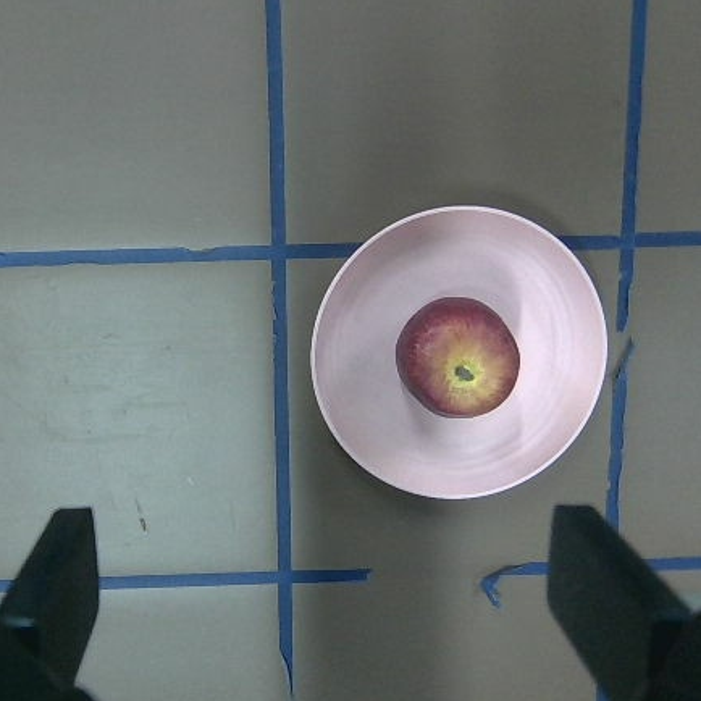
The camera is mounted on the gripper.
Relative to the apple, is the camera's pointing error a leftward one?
yes
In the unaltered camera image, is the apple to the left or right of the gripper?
right
